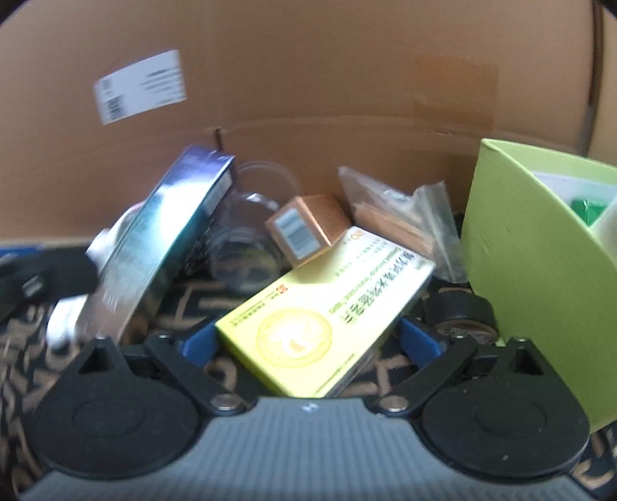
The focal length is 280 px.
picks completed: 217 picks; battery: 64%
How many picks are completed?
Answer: 217 picks
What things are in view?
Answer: Boxes, a small brown carton, clear plastic packaging, a green container, a patterned cloth and gripper fingers
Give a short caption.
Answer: Gripper among assorted packages on a patterned surface
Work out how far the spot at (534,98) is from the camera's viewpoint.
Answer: 14.8 centimeters.
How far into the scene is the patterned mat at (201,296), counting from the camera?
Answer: 17.5 centimeters.
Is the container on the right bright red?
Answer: No, it's light green.
